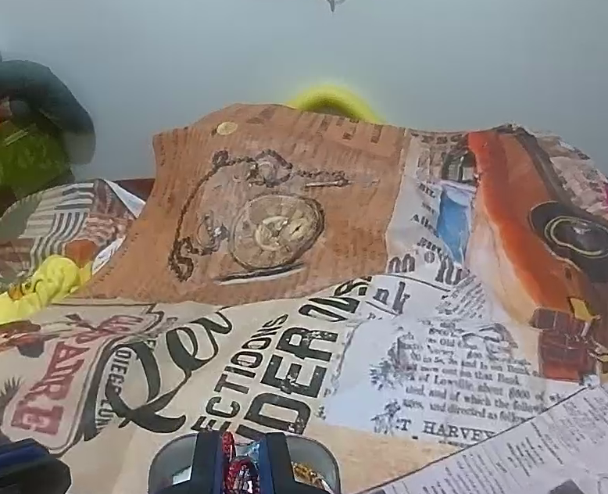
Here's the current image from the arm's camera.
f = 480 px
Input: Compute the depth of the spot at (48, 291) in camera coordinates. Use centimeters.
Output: Looks like 62.1 centimeters.
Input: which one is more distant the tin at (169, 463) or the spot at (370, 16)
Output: The spot at (370, 16), it's more distant.
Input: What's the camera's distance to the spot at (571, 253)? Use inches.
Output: 23.4 inches.
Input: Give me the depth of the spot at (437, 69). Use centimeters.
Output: Maybe 136.6 centimeters.
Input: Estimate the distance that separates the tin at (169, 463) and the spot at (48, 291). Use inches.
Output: It's about 19.6 inches.
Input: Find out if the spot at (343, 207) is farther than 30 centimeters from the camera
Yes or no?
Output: yes
